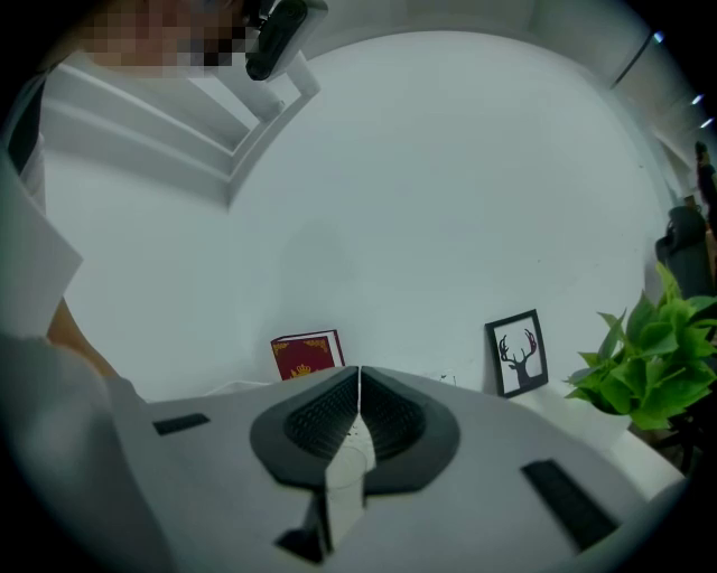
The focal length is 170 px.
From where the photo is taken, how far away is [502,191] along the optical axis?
335 mm

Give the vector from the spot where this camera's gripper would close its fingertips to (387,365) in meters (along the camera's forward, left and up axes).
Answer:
(0.315, -0.078, -0.158)

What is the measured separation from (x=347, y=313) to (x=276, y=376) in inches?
14.25

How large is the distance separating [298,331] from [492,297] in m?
0.541

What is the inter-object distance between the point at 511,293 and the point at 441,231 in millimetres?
238

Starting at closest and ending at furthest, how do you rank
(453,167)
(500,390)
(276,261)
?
(500,390) → (453,167) → (276,261)

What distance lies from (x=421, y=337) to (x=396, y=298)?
11.9 cm

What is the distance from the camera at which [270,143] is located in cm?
51.8

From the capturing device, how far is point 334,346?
1.126ft

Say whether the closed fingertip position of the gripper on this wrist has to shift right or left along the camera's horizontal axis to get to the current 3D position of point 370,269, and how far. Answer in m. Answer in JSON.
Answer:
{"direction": "right", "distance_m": 0.032}

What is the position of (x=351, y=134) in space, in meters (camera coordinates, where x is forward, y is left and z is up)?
(0.434, 0.029, 0.484)

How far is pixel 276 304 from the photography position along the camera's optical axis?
0.507m

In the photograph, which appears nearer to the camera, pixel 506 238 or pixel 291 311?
pixel 506 238

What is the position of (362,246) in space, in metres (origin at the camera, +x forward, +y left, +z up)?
(0.434, -0.005, 0.103)

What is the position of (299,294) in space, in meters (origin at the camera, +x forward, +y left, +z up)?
(0.484, 0.180, -0.026)

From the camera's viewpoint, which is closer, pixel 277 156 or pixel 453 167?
pixel 453 167

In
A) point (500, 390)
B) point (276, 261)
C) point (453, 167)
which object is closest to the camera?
point (500, 390)

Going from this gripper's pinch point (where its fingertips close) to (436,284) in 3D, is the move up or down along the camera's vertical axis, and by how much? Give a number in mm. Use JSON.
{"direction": "up", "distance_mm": 56}

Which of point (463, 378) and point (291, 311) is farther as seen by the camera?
point (291, 311)

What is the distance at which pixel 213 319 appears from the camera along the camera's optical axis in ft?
1.493

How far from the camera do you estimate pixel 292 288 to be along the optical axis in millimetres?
489

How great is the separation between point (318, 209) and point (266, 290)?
30.9 cm

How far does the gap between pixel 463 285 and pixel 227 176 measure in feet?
3.303

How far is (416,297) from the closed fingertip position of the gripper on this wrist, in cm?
33.1

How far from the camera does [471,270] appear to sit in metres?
0.368

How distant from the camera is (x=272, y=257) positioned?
50.8cm

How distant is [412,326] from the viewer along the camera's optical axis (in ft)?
1.333
